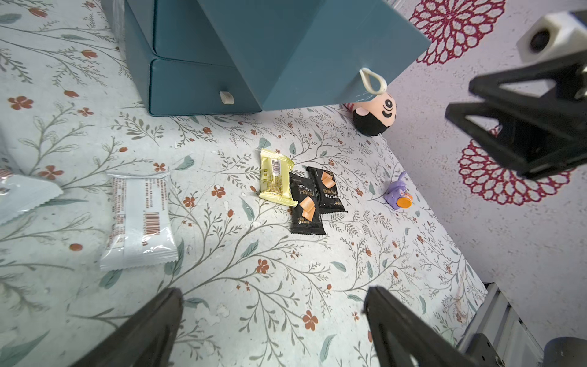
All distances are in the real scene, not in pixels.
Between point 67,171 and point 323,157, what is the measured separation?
354 millimetres

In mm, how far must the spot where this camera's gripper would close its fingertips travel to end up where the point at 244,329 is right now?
118

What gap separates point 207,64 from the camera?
233 mm

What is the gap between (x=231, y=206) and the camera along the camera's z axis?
24.4cm

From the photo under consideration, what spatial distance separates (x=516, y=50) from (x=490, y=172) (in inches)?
9.69

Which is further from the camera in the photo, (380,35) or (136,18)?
(136,18)

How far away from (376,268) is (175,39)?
373 mm

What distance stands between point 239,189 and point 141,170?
0.106m

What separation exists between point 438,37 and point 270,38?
675 millimetres

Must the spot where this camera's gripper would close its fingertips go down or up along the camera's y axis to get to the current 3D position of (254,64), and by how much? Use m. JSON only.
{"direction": "up", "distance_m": 0.113}

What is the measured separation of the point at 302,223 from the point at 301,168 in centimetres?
10.8

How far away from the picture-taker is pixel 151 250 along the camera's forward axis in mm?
173

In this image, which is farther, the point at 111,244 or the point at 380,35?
the point at 111,244

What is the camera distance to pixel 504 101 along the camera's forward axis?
17.0 centimetres

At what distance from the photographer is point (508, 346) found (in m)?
0.373

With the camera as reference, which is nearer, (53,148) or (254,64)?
(254,64)

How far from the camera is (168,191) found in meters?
0.216

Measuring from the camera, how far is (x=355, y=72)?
15.1cm

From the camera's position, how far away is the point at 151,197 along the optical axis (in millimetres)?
190

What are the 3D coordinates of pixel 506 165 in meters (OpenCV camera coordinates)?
(0.218, -0.014, 0.196)

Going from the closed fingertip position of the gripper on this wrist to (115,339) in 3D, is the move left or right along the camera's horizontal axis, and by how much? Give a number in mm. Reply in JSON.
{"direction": "left", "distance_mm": 48}

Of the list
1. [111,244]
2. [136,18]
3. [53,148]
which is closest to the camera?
[111,244]

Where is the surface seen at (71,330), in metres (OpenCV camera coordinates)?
(-0.136, 0.092, 0.135)

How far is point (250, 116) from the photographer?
1.167ft

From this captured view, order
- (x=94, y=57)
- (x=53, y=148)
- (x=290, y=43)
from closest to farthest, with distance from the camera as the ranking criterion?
(x=290, y=43), (x=53, y=148), (x=94, y=57)

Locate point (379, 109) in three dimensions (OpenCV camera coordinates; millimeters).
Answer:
(243, -163, 495)

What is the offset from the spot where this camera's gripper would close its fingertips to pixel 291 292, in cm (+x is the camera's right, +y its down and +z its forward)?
(1.4, 6.3, 12.8)
